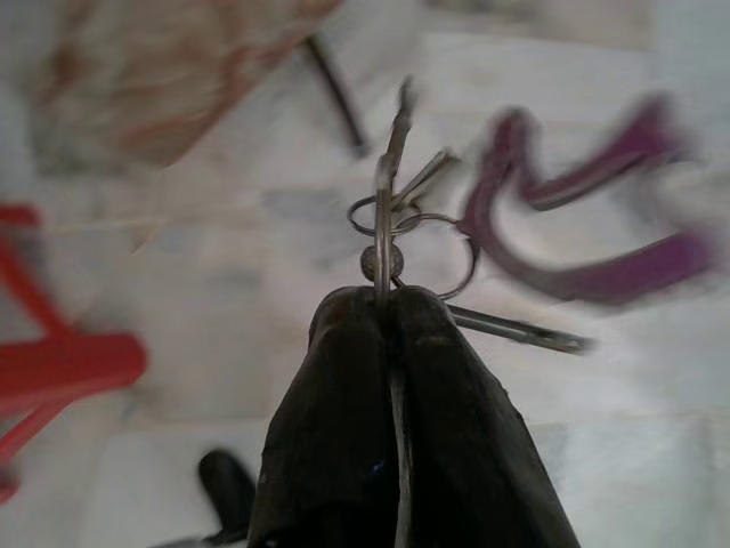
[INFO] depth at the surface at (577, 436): 59.4 cm
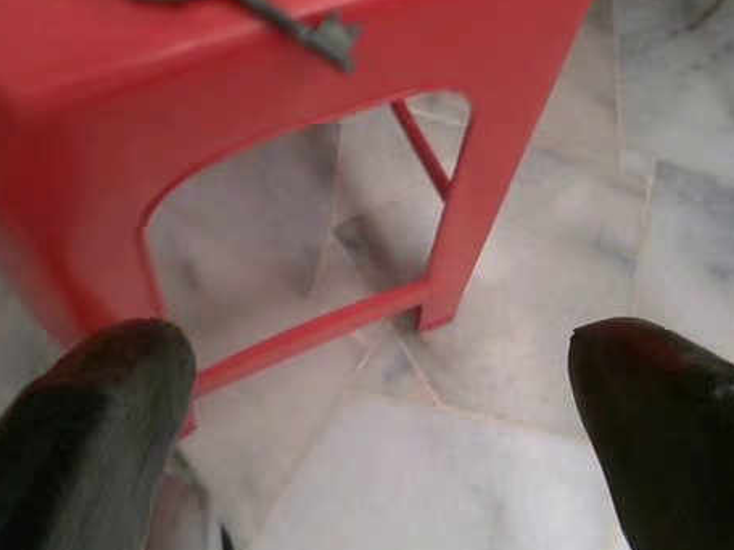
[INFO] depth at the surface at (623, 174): 74.9 cm
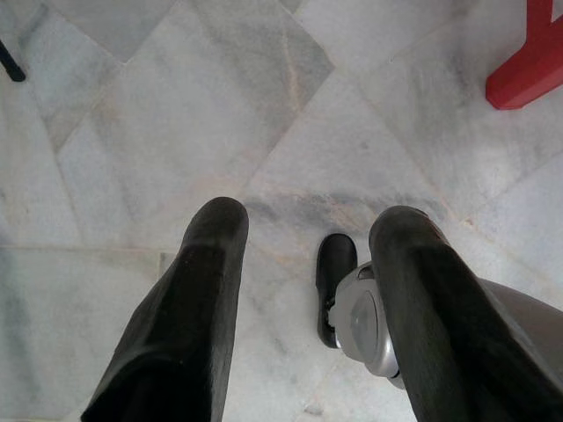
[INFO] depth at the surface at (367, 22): 67.2 cm
